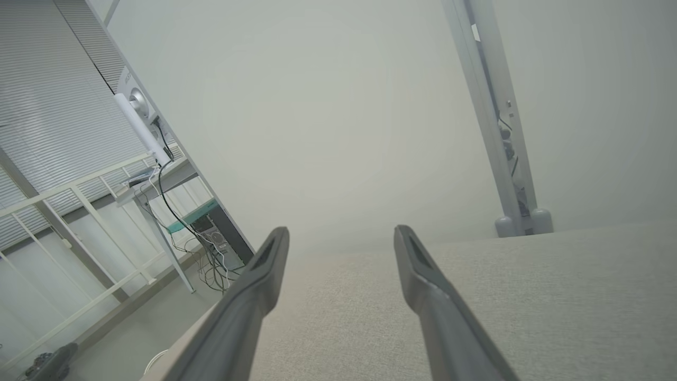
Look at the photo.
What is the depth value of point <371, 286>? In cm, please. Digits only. 43.8
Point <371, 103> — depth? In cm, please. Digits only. 65.8
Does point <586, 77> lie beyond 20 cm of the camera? Yes.
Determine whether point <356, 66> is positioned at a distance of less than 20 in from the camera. No.
